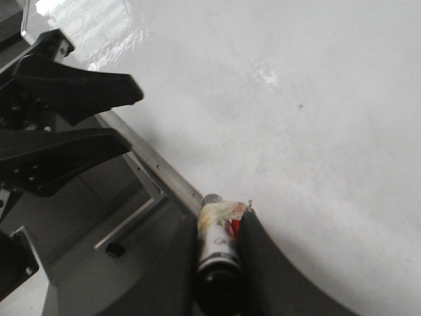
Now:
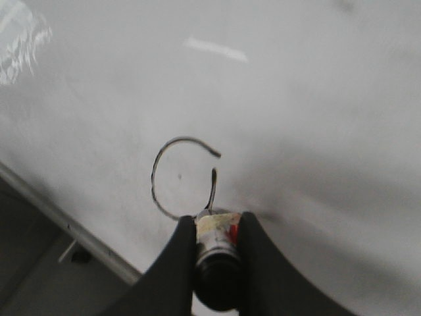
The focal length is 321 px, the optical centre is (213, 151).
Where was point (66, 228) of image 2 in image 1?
[154, 167]
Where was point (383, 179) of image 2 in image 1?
out of view
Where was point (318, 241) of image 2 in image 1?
out of view
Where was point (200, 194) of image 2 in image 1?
[320, 125]
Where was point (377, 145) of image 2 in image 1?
out of view
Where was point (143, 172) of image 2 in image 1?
[258, 104]
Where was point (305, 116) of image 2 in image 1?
out of view
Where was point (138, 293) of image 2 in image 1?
on the gripper
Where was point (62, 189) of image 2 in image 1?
[163, 128]
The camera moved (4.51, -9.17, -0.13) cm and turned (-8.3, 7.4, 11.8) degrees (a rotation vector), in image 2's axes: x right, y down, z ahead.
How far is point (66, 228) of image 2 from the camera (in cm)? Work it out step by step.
Match in image 1: (154, 167)
Lens distortion: small
Without the rotation = (154, 167) rotated by (8.3, -7.4, -11.8) degrees = (110, 137)
Parallax in y = 137 - 228 = -91 px
Pixels from centre = 137 - 151 = -14 px
Depth = (focal length × move down - pixels from centre × move ahead) / parallax = (321 × (-9.17) - (-14) × (-0.13)) / (-91) = (-2943.57 - 1.82) / (-91) = -2945.39 / (-91) = 32.4 cm
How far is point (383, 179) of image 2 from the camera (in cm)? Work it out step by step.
Match in image 1: out of view, so can't triangulate
Depth by eye ≈ 16.0 cm
